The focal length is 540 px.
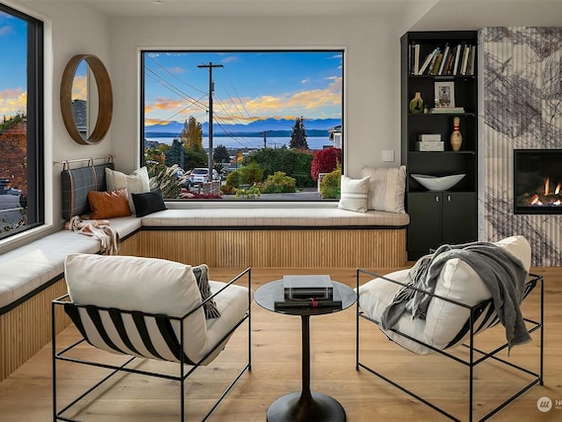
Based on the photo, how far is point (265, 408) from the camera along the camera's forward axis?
2575 mm

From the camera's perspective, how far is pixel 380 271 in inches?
208

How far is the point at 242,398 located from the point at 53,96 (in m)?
3.19

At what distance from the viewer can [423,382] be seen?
9.27ft

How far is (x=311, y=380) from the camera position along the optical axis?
2878mm

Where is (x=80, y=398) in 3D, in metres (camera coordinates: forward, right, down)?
(2.66, -0.97, 0.91)

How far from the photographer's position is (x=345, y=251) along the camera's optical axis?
5.42m

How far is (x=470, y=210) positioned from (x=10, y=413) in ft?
14.9

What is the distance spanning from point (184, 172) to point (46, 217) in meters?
1.99

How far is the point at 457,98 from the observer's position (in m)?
5.84

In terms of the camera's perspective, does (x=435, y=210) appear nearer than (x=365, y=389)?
No

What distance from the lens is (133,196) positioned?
5.51m

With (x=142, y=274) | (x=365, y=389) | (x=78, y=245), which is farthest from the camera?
(x=78, y=245)

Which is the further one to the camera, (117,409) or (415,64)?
(415,64)

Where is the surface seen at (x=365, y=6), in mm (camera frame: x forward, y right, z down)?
(5449, 857, -2062)

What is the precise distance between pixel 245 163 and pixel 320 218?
1406 mm

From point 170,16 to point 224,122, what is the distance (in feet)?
4.15

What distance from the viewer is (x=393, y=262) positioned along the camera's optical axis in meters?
5.42

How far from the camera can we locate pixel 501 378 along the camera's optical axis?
288 centimetres

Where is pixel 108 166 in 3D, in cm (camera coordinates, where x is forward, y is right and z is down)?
(585, -185, -48)

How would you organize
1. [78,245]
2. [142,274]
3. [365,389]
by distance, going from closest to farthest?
[142,274] → [365,389] → [78,245]

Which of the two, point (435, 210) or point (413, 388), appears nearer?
point (413, 388)

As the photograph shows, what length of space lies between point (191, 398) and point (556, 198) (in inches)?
175
